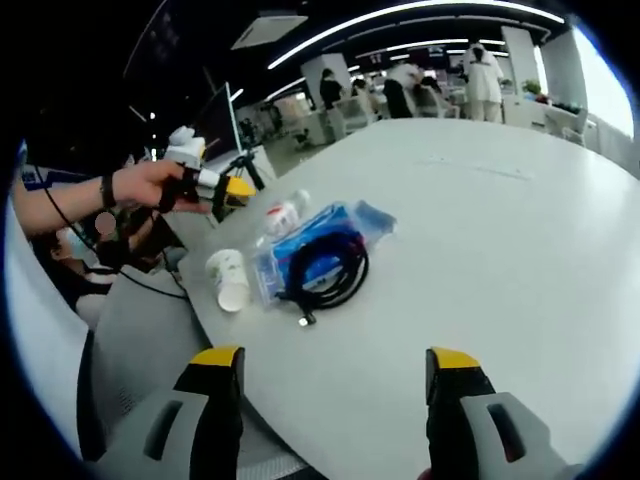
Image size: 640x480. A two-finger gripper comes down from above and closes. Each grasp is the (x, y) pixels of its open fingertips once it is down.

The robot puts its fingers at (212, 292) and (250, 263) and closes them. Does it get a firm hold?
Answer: Yes

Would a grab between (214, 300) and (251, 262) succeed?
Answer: Yes

